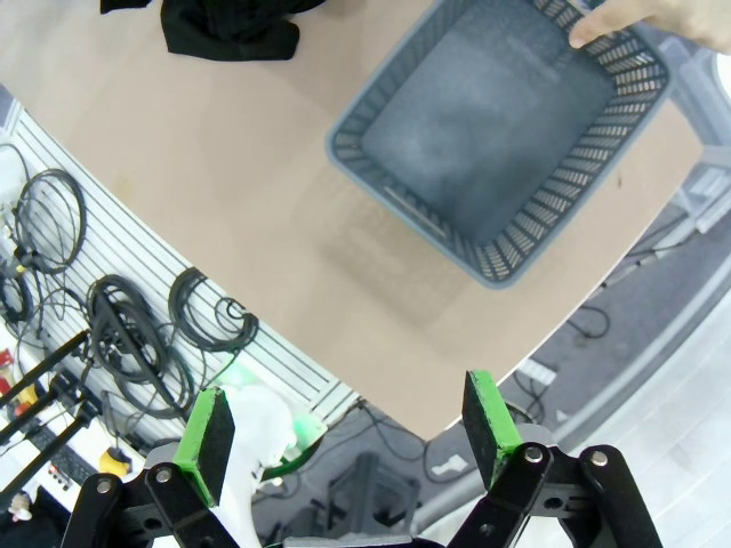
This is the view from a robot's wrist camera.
[request] Which one is closer up, the spot at pixel (192, 524) or the spot at pixel (46, 414)?
[reply] The spot at pixel (192, 524).
[request] Work out how far the spot at pixel (430, 453) is from the camera's viewpoint. Round it.
[reply] Approx. 173 cm.
[request] Need to know the nearer one: the spot at pixel (141, 180) or the spot at pixel (279, 492).
[reply] The spot at pixel (141, 180).
[request] Which is nearer to us in this shot, the spot at pixel (715, 224) or the spot at pixel (684, 95)?
[reply] The spot at pixel (684, 95).
[request] How far apart are the spot at pixel (141, 180) and the spot at pixel (430, 453) in real space, point to point? Round it.
[reply] Approx. 162 cm.
